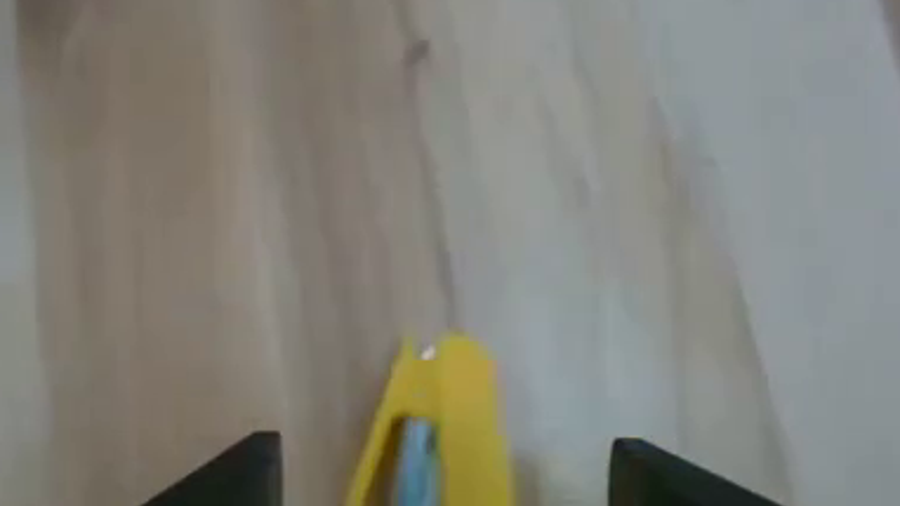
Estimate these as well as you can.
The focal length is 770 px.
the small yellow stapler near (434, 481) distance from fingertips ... 0.021 m
